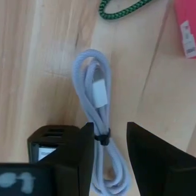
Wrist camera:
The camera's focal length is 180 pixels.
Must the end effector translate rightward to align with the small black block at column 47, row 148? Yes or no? No
